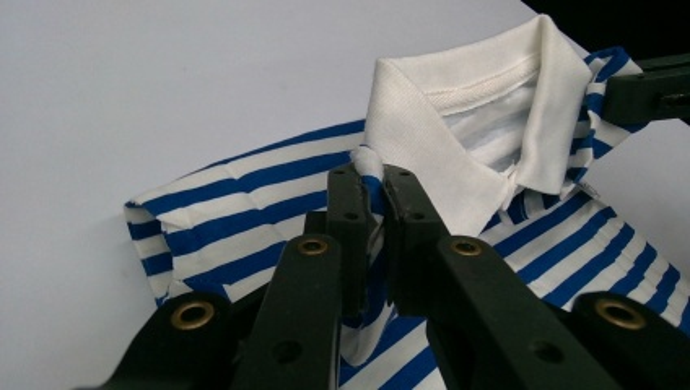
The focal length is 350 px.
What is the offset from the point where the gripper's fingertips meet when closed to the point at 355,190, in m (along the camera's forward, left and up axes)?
(-0.019, 0.007, 0.003)

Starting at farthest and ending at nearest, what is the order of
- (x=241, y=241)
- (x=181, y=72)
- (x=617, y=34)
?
(x=617, y=34), (x=181, y=72), (x=241, y=241)

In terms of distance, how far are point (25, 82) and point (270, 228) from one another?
153 millimetres

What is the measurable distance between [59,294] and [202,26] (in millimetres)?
199

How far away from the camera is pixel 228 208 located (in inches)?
6.88

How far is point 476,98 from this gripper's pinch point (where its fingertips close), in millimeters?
61

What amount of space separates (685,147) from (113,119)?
1.701 feet

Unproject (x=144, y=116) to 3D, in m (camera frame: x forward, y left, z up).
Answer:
(0.194, 0.111, 0.044)

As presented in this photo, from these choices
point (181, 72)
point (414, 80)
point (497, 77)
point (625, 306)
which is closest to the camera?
point (625, 306)

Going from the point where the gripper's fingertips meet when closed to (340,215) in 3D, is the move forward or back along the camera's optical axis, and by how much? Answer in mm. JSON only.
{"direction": "back", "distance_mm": 30}

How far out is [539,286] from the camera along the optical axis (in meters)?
0.205

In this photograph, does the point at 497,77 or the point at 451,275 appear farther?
the point at 497,77

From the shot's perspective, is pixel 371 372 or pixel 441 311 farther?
pixel 371 372

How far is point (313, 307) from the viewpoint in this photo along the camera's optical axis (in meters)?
0.057

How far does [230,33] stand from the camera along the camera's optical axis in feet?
0.844

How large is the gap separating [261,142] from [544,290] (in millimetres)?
186

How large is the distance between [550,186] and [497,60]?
66 millimetres

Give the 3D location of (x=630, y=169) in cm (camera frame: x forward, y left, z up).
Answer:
(30.9, -25.2, 2.2)

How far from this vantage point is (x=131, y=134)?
185 mm

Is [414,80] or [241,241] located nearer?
[414,80]

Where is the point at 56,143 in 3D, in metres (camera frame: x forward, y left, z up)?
(0.170, 0.140, 0.025)

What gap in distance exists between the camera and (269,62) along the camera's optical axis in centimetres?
25.0

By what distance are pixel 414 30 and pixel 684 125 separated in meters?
0.339

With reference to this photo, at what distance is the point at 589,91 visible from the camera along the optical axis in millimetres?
177

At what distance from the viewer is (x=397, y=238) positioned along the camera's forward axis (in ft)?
0.269

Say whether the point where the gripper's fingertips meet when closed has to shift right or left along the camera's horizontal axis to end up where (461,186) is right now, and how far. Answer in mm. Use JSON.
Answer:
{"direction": "right", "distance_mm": 31}

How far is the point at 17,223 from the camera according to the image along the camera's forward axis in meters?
0.145
